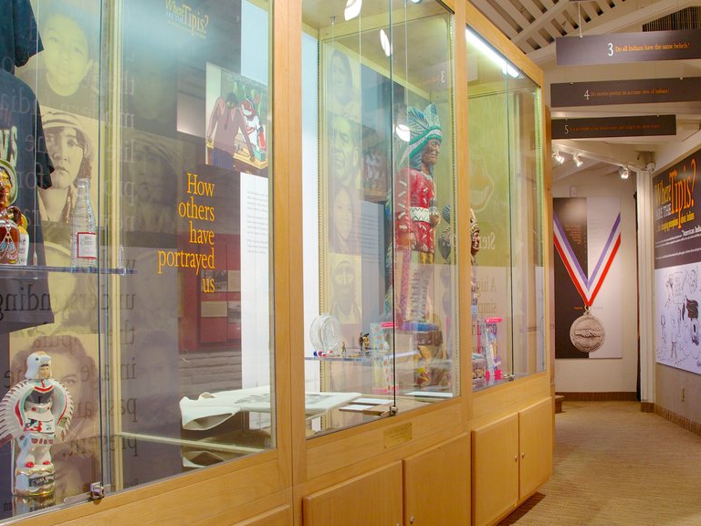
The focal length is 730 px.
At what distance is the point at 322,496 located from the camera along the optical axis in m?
2.39

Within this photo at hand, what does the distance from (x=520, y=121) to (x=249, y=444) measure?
3.33 metres

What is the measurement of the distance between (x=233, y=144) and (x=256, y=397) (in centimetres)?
77

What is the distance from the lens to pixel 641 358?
9.57 metres

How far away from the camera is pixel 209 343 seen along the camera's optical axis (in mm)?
2093

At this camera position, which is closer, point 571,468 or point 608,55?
point 608,55

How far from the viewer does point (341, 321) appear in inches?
115

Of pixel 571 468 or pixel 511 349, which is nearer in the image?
pixel 511 349

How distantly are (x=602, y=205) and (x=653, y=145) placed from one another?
1.71m

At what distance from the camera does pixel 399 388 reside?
3.04 metres

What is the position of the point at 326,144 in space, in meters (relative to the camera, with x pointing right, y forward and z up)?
(-0.10, 2.90, 0.47)

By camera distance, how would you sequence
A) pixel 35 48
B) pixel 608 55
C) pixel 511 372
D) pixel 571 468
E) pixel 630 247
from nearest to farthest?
pixel 35 48, pixel 511 372, pixel 608 55, pixel 571 468, pixel 630 247

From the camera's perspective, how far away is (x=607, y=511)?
15.9ft

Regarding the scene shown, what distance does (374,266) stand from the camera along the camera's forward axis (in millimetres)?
3068

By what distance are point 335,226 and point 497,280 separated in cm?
157

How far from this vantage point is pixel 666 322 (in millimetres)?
8752

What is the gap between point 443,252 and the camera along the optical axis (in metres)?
3.52

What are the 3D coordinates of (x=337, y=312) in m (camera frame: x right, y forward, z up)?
(-0.05, 2.93, -0.20)

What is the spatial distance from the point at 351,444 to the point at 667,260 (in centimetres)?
724

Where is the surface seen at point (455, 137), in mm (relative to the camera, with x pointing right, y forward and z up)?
(522, 3616, 622)

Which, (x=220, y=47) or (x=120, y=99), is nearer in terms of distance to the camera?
(x=120, y=99)

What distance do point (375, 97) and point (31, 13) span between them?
5.48 feet

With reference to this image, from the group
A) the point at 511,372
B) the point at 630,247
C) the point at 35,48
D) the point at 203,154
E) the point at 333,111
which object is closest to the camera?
the point at 35,48
